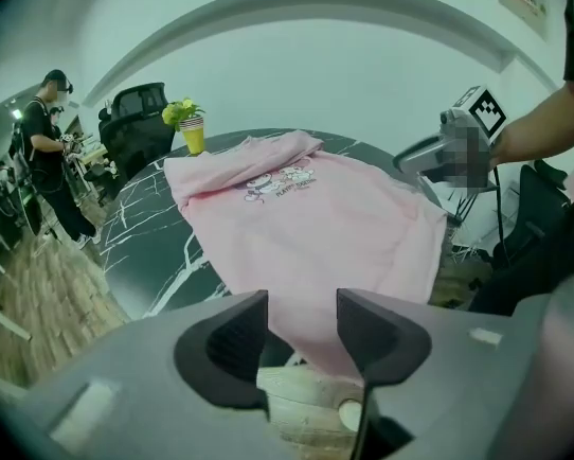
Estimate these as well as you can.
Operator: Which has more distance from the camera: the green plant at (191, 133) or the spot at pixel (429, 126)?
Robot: spot at pixel (429, 126)
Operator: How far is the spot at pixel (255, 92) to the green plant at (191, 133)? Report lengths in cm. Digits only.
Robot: 70.0
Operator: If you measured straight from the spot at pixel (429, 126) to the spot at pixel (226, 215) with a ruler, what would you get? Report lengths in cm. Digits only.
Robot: 110.1
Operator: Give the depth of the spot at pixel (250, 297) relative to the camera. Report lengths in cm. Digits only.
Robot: 9.0
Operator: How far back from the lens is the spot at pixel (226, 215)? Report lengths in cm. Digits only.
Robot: 21.3
